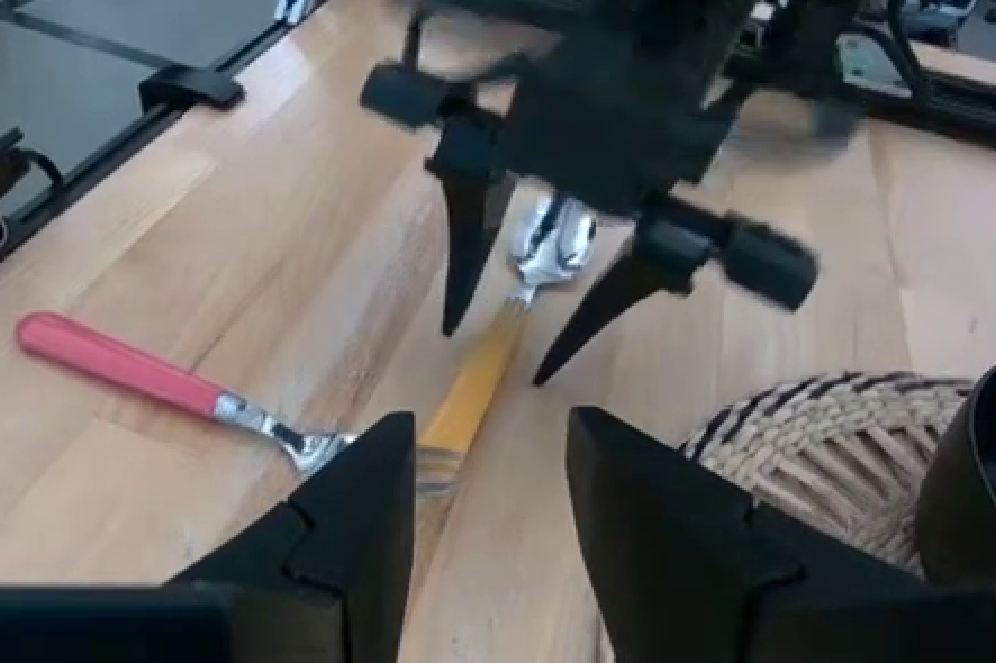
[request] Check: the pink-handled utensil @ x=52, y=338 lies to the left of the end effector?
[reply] Yes
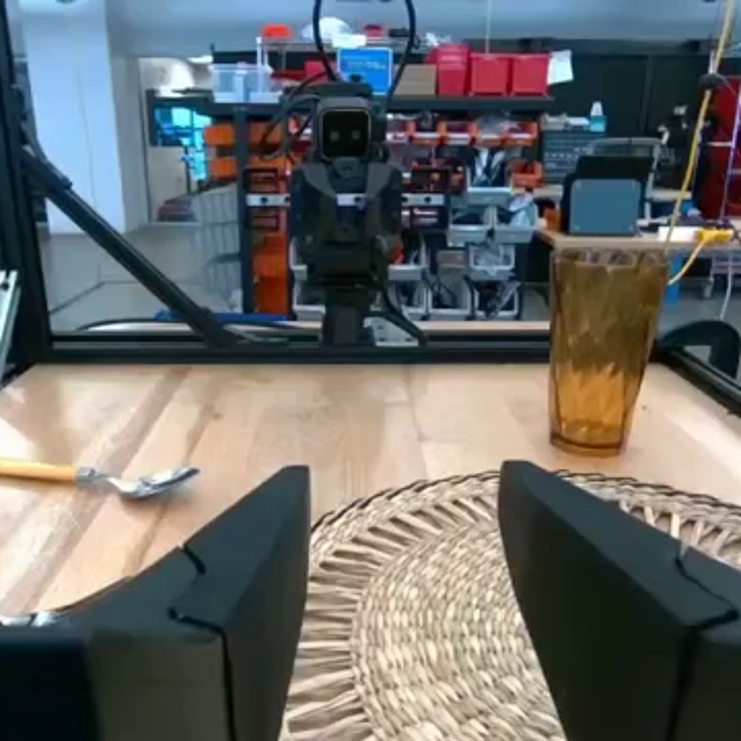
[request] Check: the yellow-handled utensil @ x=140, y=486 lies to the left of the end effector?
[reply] Yes
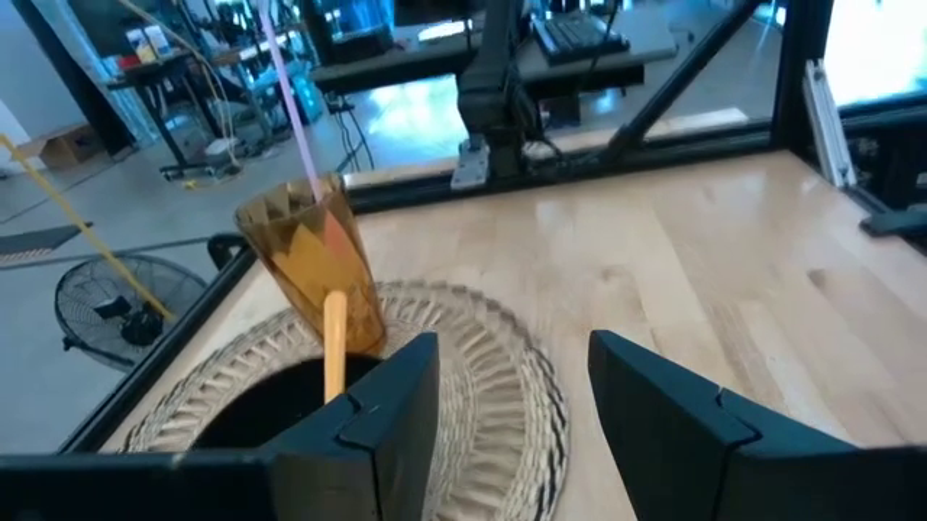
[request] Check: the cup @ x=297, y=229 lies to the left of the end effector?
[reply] Yes
